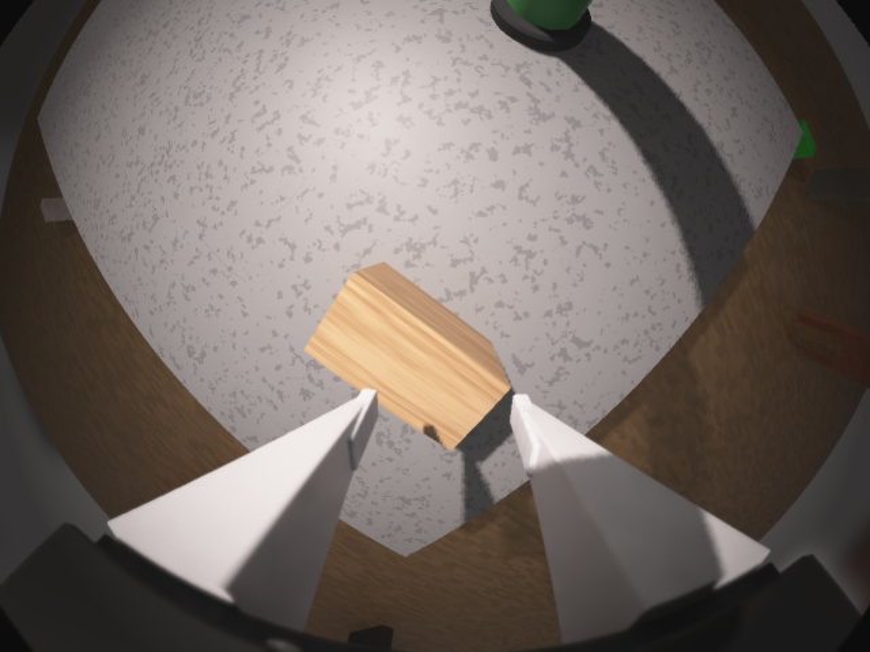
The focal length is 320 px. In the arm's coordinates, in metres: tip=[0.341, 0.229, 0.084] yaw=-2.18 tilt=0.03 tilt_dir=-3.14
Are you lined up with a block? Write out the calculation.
Block: at (409, 353)
Spot straight below the gripper: (445, 357)
Gap right in the image ≈ -0.020 m
Gap up in the image ≈ 0.002 m
Image right, in the arm's axes = (cos(yaw), sin(yaw)) = (cos(-2.18), sin(-2.18)) = (-0.572, -0.820)
Image up, in the arm's axes = (-sin(yaw), cos(yaw)) = (0.820, -0.572)
Move = gap right × image right + gap up × image up = -0.020 × (-0.572, -0.820) + 0.002 × (0.820, -0.572) = (0.013, 0.015) m
Target = tip + move = (0.341, 0.229) + (0.013, 0.015) = (0.354, 0.244) m
Length of the move = √(0.013² + 0.015²) = 0.01985 m
Lined up (within 0.02 m)? 0.01985 < 0.02, so yes
